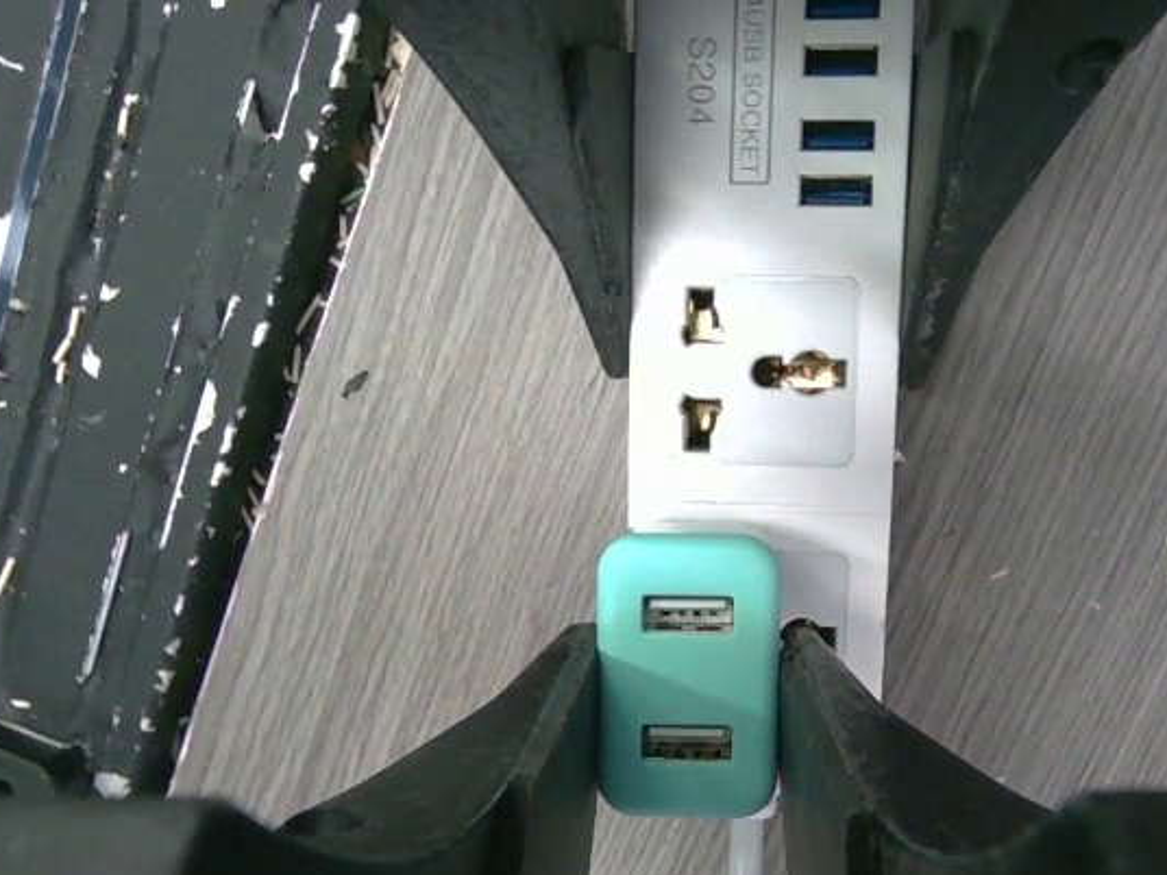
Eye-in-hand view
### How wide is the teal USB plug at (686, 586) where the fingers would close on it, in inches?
1.0 in.

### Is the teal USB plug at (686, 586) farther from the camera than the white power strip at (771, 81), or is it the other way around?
The white power strip.

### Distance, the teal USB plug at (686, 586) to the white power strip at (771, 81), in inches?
3.7 in.

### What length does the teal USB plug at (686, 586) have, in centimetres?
3.9 cm.

